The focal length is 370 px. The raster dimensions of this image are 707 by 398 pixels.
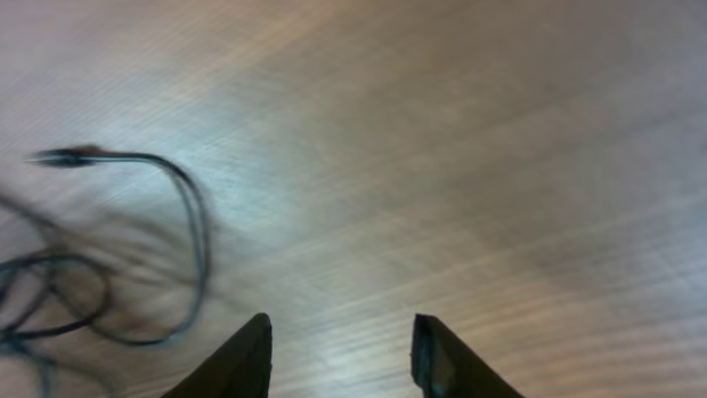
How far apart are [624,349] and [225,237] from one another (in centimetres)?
18.5

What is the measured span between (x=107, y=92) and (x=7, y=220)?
11.5cm

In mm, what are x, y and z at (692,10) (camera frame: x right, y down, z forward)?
(113, -63, 124)

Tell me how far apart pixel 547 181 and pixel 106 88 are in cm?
21.1

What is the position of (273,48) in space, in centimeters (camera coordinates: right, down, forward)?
(-3.5, -6.5, 15.9)

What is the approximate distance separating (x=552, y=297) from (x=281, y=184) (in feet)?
0.419

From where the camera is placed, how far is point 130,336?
21.8 cm

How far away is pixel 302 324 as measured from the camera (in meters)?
0.187

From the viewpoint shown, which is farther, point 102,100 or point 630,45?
point 102,100

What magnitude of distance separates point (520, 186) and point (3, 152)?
0.909 ft

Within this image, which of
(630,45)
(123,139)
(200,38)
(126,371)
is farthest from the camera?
(126,371)

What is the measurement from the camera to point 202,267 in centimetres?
19.4

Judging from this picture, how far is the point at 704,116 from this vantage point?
130 millimetres

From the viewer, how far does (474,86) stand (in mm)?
144

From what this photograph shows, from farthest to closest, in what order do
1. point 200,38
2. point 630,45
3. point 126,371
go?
1. point 126,371
2. point 200,38
3. point 630,45

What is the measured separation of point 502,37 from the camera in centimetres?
13.8

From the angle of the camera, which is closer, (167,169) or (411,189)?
(411,189)

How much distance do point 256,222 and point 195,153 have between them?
45 millimetres

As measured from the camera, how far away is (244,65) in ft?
0.538

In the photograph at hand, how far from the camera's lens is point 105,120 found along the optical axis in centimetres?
18.8

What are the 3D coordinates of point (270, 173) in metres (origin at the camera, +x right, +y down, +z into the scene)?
(-0.039, -0.012, 0.173)

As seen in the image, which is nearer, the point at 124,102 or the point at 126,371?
the point at 124,102

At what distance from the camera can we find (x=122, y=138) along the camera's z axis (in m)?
0.188
